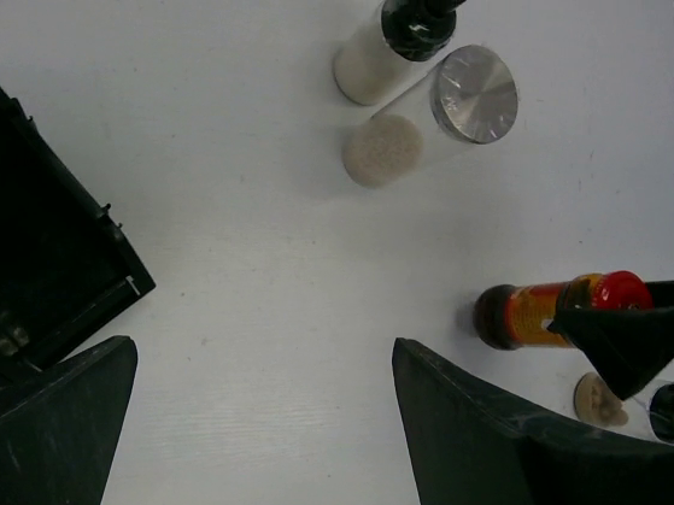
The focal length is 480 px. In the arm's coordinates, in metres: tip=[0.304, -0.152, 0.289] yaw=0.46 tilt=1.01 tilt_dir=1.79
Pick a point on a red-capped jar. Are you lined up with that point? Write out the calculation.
Red-capped jar: at (511, 316)
Where the gripper would land if lowered vertically: (158, 337)
Error right in the picture ≈ 0.305 m
Error up in the picture ≈ 0.021 m
Picture right, in the arm's axes = (cos(yaw), sin(yaw)) = (cos(0.46), sin(0.46)) = (0.896, 0.444)
Picture up, in the arm's axes = (-sin(yaw), cos(yaw)) = (-0.444, 0.896)
Move = error right × picture right + error up × picture up = 0.305 × (0.896, 0.444) + 0.021 × (-0.444, 0.896) = (0.264, 0.154) m
New position = tip + move = (0.304, -0.152) + (0.264, 0.154) = (0.568, 0.002) m
Length of the move = √(0.264² + 0.154²) = 0.306 m
Lined up (within 0.02 m)? 0.306 ≥ 0.02, so no
